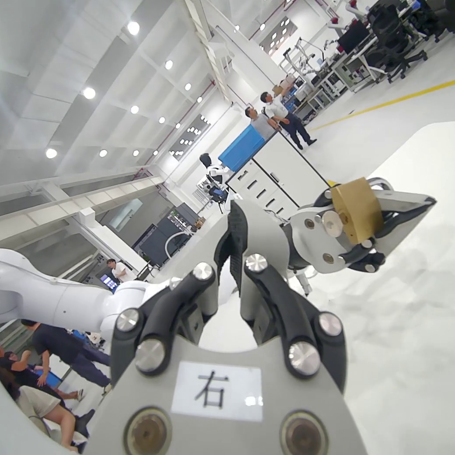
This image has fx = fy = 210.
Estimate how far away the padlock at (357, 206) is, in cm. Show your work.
Actual size ≈ 4.7 cm
Edges: (347, 182), (370, 237)
Size in the image = √((370 − 347)² + (237 − 182)²) = 60 px
Distance from the camera = focal length × actual size ÷ size in the image = 210 × 4.7 ÷ 60 = 16.4 cm
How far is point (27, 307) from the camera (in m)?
0.378
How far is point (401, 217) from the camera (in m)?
0.151
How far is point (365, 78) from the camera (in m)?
3.809
